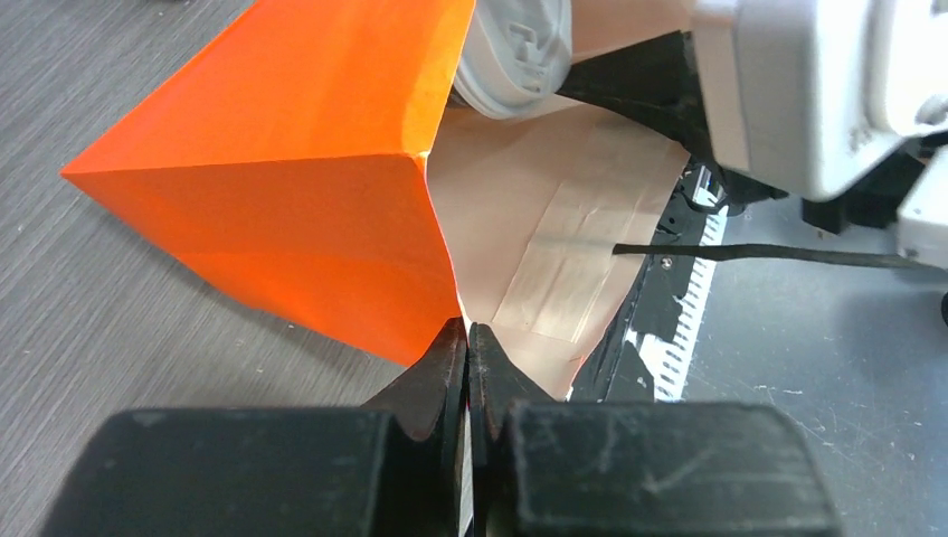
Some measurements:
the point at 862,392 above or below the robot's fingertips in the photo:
below
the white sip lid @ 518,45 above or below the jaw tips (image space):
above
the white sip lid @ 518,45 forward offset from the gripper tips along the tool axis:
13 cm
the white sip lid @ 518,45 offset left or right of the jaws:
2 cm right
